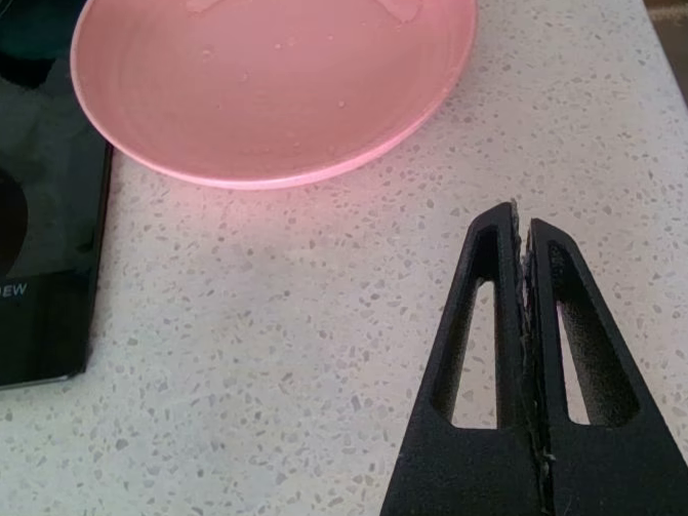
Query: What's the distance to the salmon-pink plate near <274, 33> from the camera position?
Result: 14.9 inches.
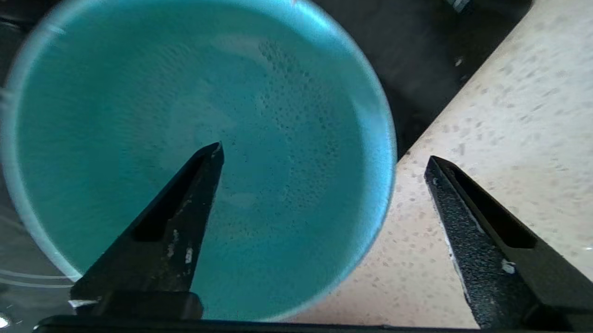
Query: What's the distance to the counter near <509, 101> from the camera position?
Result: 5.5 inches.
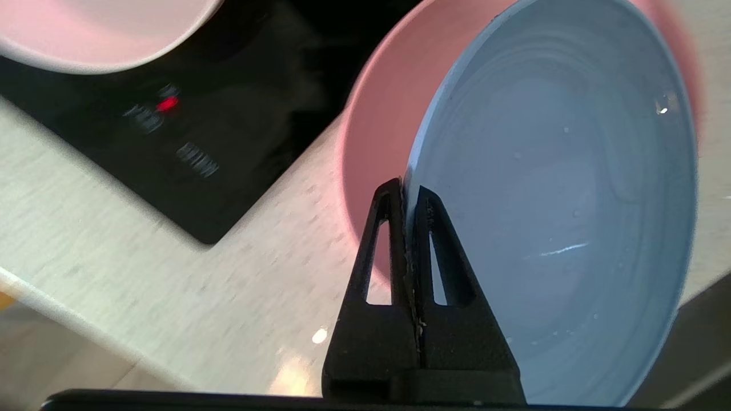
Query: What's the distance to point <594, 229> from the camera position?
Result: 7.7 inches.
